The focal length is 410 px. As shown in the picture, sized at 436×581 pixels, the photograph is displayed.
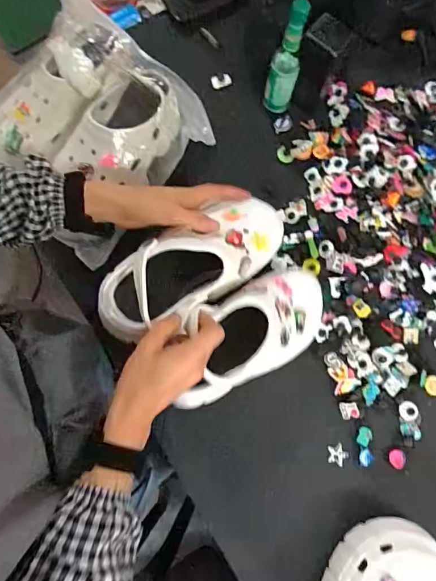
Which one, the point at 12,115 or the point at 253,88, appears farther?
the point at 253,88

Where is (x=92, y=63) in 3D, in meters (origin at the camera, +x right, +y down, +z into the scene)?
(-0.165, -0.299, 0.543)

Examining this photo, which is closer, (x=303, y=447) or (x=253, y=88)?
(x=303, y=447)

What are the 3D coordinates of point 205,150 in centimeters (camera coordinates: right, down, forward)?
(-1.9, -21.8, 64.1)

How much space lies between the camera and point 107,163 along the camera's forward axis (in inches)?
21.58

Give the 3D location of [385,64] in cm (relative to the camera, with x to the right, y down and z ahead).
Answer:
(30.0, -40.6, 74.3)

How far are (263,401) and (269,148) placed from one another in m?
0.390

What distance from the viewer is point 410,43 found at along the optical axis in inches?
27.68

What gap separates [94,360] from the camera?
48.7cm

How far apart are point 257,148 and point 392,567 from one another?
1.948 feet

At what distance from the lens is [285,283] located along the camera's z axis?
52.6 cm

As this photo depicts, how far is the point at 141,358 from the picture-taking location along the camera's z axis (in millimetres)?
403

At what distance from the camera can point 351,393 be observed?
572 mm

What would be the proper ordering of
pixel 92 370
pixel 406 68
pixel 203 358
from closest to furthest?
1. pixel 203 358
2. pixel 92 370
3. pixel 406 68

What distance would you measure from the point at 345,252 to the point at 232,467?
13.85 inches

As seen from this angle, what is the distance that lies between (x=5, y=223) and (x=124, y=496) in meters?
0.289

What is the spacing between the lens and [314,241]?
61.6 centimetres

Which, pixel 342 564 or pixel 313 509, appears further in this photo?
pixel 313 509

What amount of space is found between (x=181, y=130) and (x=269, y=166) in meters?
0.146

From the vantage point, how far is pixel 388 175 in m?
0.621

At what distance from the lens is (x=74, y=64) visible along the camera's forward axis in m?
0.538

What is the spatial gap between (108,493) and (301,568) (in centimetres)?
33.8

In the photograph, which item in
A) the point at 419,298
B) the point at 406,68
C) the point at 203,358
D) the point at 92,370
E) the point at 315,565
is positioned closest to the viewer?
the point at 203,358
